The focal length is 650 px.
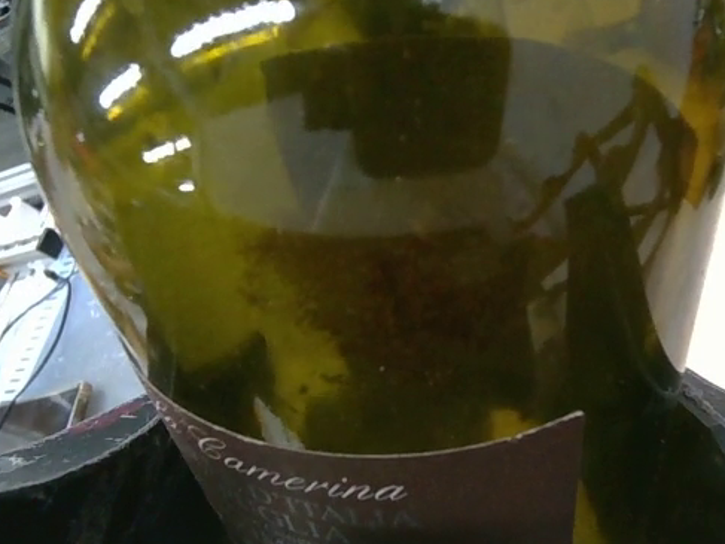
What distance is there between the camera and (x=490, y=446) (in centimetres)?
6.6

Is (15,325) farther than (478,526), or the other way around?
(15,325)

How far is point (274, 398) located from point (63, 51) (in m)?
0.039

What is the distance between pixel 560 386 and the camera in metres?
0.066

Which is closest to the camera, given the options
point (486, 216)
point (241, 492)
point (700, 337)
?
point (486, 216)

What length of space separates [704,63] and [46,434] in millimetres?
631

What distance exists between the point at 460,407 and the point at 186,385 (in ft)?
0.102

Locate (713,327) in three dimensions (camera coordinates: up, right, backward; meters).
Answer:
(-0.031, 0.195, -0.332)

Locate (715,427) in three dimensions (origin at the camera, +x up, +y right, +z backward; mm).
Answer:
(-22, 50, -86)

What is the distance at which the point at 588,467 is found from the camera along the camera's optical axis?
0.074m

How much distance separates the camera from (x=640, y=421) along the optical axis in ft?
0.257

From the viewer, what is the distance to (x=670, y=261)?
68 millimetres

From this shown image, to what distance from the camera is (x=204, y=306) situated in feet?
0.220

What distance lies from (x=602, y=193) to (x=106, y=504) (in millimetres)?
66

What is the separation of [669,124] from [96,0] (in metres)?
0.056

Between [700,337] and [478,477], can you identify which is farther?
[700,337]

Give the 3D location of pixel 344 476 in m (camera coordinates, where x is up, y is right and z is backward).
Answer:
(-0.021, -0.002, -0.069)

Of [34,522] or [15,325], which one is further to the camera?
[15,325]

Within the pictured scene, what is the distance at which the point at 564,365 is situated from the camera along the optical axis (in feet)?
0.213

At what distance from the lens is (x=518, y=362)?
63 mm

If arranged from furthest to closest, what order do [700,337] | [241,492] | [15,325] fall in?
[15,325] > [700,337] > [241,492]

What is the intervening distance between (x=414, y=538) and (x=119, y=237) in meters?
0.045

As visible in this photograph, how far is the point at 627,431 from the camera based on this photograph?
3.01 inches
